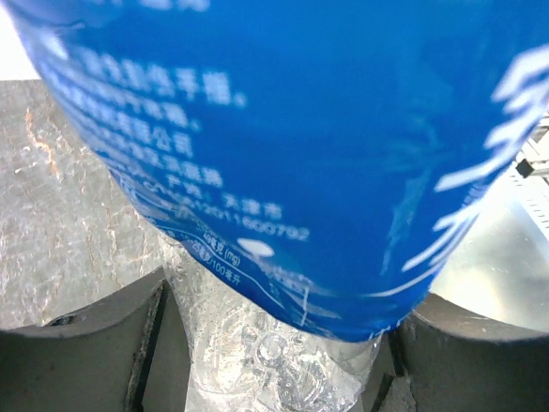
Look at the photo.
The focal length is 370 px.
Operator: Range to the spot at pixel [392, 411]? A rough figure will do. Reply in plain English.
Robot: I'd say 9 cm.
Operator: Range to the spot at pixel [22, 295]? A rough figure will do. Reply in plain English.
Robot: I'd say 45 cm.
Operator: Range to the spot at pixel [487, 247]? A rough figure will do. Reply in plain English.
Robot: I'd say 55 cm.
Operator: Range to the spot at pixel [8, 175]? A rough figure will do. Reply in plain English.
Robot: I'd say 55 cm.
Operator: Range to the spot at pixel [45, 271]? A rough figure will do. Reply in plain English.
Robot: I'd say 47 cm.
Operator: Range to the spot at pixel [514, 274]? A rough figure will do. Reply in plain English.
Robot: I'd say 53 cm.
